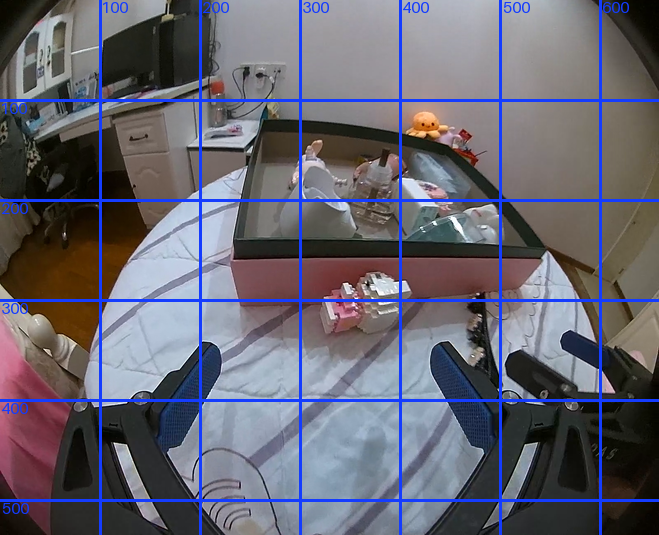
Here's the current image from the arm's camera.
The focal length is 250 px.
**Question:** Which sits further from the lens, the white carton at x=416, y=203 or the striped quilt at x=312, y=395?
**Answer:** white carton

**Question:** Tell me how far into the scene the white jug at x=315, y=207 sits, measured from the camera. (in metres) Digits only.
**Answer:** 0.16

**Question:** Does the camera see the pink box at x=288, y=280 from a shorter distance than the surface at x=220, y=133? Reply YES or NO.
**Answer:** YES

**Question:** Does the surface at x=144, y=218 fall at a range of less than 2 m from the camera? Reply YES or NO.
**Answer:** YES

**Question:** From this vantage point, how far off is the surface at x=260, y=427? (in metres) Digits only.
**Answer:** 0.12

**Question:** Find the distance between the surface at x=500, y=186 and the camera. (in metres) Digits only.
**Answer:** 1.33

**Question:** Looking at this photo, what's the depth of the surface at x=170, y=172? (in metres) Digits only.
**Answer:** 0.91

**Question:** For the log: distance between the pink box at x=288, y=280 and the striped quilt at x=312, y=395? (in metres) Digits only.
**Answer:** 0.07

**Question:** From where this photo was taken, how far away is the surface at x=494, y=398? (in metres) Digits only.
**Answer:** 0.06

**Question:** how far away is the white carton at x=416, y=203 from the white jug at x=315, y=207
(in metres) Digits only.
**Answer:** 0.10

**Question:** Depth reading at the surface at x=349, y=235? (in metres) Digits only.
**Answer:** 0.19

